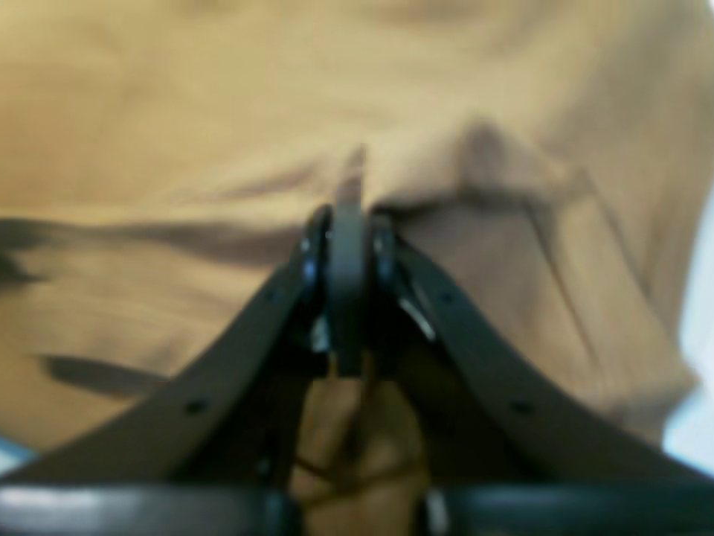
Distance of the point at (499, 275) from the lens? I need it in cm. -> ~12.2 centimetres
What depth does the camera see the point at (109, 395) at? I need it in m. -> ~0.144 metres
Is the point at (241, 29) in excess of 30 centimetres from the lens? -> No
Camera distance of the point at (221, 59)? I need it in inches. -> ~7.5 inches
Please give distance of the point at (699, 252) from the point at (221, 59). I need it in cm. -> ~20.4 centimetres
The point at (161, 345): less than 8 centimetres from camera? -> No
